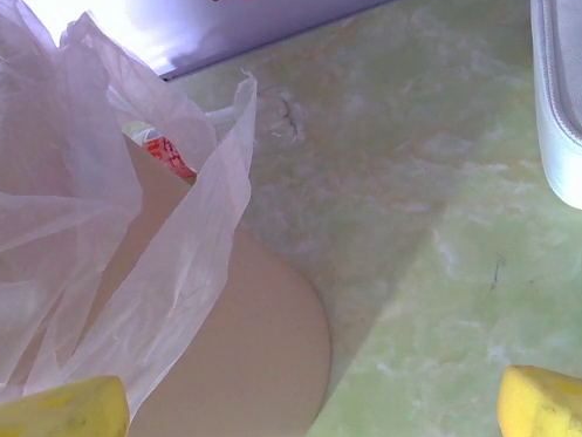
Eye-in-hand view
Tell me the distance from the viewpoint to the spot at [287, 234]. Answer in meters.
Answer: 0.422 meters
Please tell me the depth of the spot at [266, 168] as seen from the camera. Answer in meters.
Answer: 0.464 meters
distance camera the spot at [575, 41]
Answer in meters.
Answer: 0.267 meters
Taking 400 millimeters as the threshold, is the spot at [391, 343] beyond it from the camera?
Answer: nope
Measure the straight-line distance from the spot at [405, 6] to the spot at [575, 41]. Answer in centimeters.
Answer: 23.1 centimeters
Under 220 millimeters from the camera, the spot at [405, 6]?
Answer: nope
